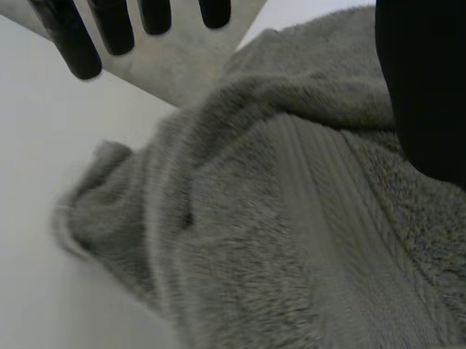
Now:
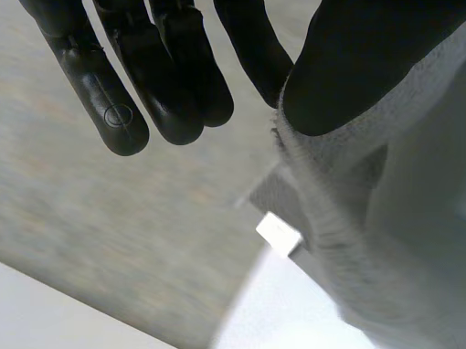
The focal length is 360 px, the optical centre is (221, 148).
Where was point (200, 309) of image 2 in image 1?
[192, 65]
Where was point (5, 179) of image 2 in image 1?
out of view
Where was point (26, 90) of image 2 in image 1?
out of view
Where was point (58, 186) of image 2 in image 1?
out of view
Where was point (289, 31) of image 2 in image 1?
out of view
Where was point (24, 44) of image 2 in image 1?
out of view
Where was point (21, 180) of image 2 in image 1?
out of view
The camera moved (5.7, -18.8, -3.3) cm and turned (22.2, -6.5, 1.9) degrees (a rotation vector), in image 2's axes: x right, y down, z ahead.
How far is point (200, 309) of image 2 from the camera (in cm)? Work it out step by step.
In image 1: (192, 65)
Lens distortion: small
Corrected for the turn = (192, 65) rotated by (-22.2, 6.5, -1.9) degrees = (233, 207)
Shift in y = 207 - 309 = -102 px
Pixels from centre = 207 - 148 = 59 px
Depth = (focal length * move down - pixels from centre * move ahead) / shift = (360 * (-18.8) - 59 * (-3.3)) / (-102) = (-6768 - (-194.7)) / (-102) = -6573.3 / (-102) = 64.4 cm
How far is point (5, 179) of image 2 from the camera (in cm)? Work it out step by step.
In image 1: out of view, so can't triangulate
Depth ~ 59.1 cm
